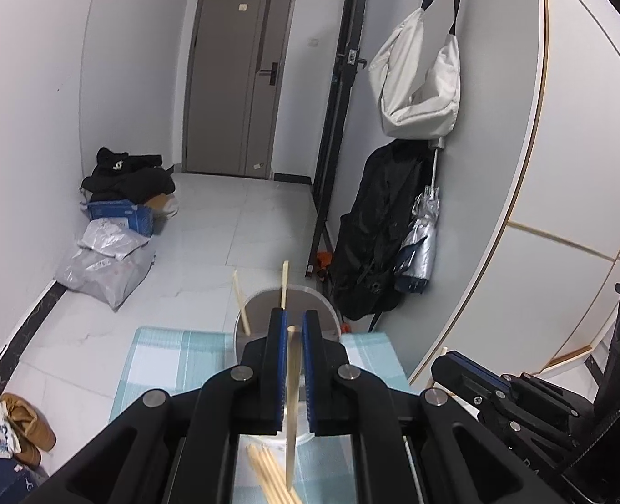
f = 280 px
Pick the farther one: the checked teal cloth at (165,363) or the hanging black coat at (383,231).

the hanging black coat

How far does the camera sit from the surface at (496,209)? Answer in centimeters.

39.9 centimeters

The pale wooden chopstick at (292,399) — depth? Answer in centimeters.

11.6 centimeters

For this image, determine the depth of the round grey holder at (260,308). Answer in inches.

11.5 inches

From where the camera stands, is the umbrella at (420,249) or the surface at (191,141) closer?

the umbrella at (420,249)

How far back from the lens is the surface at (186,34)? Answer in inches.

67.2 inches

